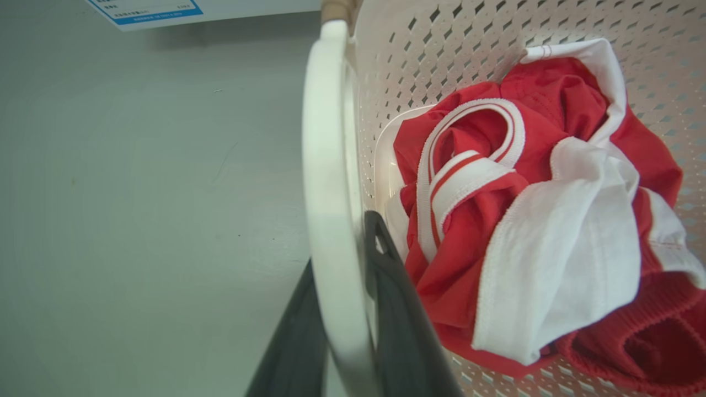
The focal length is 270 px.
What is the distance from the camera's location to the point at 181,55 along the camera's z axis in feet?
0.77

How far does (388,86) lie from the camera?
0.547 ft

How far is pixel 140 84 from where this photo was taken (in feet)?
0.75

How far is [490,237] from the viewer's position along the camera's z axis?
4.59 inches

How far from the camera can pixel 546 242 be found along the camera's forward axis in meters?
0.11

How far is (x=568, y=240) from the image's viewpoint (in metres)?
0.10

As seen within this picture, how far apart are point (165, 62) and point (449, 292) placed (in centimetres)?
29.4

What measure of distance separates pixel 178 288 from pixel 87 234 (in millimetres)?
91

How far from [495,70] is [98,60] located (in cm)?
33.4

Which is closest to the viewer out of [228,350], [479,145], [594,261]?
[594,261]

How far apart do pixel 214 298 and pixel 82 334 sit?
11.2 centimetres

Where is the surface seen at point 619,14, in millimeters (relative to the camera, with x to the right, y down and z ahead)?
(152, -113, 141)

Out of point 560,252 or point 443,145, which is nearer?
point 560,252

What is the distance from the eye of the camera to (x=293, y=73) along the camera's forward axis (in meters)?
0.24

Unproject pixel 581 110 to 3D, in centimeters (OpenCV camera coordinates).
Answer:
(13.9, -6.2, 15.8)

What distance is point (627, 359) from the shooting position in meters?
0.11

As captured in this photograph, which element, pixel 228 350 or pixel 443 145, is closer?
pixel 443 145

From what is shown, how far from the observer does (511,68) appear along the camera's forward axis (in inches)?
6.99

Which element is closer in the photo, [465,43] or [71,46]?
[465,43]

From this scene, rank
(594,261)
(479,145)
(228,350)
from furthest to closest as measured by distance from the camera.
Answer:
(228,350) > (479,145) > (594,261)

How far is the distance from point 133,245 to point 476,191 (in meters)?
0.26

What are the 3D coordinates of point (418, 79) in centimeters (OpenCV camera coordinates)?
(4.2, -8.7, 17.6)

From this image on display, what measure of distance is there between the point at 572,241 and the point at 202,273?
0.808ft
